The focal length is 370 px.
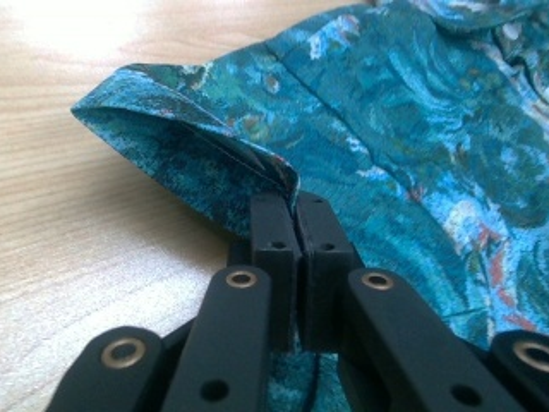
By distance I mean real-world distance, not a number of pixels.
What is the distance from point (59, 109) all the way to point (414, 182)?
0.455ft

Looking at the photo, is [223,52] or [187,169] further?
[223,52]

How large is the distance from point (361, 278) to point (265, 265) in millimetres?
20

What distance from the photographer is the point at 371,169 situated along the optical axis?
0.499 feet

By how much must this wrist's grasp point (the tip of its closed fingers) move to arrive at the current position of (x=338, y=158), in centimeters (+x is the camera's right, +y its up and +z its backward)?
(2.2, 2.5, -3.7)

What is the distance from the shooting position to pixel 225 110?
0.134 meters

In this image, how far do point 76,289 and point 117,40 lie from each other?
0.366 ft

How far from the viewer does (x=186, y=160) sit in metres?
0.103

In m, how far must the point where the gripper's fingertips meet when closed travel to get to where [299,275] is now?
0.028

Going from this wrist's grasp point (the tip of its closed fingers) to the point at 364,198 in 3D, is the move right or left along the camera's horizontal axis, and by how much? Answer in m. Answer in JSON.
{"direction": "right", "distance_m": 0.030}

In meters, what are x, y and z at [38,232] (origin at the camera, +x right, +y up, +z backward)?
(-0.070, -0.008, -0.105)

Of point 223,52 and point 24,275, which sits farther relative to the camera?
point 223,52

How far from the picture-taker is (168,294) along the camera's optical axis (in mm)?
107

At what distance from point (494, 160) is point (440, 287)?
0.085 meters

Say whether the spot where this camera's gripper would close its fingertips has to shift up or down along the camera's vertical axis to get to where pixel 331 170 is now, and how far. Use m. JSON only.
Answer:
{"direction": "up", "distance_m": 0.020}

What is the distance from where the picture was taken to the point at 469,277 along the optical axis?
0.447 feet

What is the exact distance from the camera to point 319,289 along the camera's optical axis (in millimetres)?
81

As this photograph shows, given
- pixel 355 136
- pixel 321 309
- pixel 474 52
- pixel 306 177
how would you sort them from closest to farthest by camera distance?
pixel 321 309, pixel 306 177, pixel 355 136, pixel 474 52

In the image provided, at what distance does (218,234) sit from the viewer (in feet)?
0.351

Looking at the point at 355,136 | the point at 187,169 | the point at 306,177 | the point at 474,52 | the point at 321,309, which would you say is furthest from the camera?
the point at 474,52

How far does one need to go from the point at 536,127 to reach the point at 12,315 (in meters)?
0.238

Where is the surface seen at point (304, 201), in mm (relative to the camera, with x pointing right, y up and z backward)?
(8, 1, -106)

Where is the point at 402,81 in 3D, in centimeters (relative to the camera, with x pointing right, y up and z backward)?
(6.1, 6.0, -18.2)

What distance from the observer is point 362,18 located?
0.592ft

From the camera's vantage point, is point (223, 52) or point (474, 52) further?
point (474, 52)

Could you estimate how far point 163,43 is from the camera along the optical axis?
16.3 cm

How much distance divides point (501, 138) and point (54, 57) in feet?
0.671
